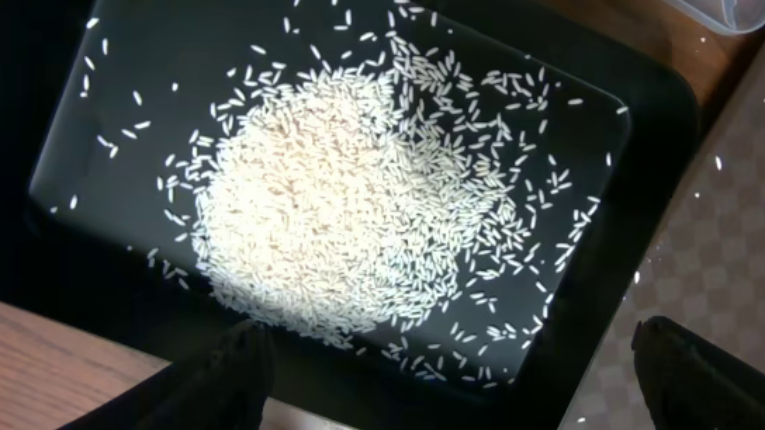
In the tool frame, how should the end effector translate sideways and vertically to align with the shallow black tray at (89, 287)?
left: 15.9 centimeters, down: 5.7 centimeters

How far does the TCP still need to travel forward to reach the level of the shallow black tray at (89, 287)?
about 8.7 centimeters

